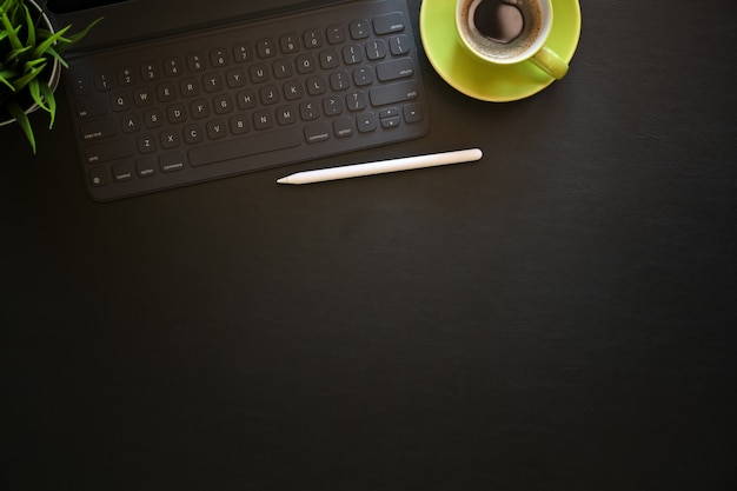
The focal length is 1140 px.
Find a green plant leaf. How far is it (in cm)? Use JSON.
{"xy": [21, 121], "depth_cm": 85.5}
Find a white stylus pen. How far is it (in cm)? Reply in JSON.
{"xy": [383, 167], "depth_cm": 91.0}
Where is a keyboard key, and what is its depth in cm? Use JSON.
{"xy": [244, 147], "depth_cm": 91.6}
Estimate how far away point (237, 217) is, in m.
0.919
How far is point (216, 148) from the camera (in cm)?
91.6
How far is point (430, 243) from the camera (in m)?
0.919
